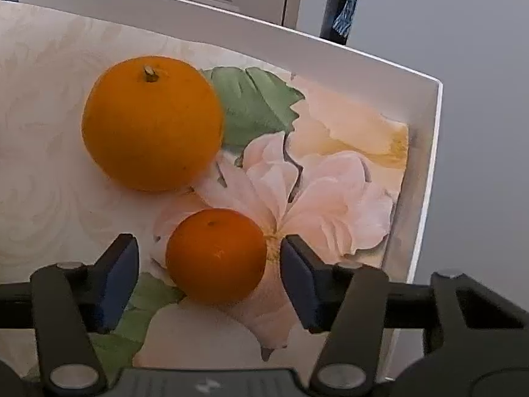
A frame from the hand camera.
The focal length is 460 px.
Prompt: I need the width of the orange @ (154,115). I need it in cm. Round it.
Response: Approximately 6 cm

